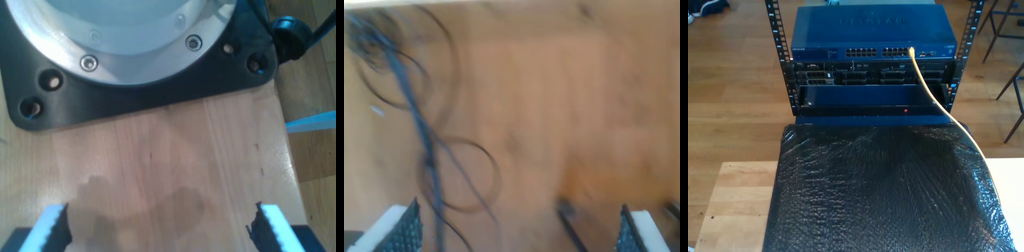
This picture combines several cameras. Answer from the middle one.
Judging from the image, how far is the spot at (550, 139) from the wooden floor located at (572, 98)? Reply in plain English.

Just about 3.8 cm.

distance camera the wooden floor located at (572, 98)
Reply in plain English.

29.5 cm from the camera.

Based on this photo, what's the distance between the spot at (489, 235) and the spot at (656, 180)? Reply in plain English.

I'd say 14.7 cm.

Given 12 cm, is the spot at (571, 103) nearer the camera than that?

No.

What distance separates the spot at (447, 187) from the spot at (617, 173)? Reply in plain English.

Looks like 14.1 cm.

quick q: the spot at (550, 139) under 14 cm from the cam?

No.

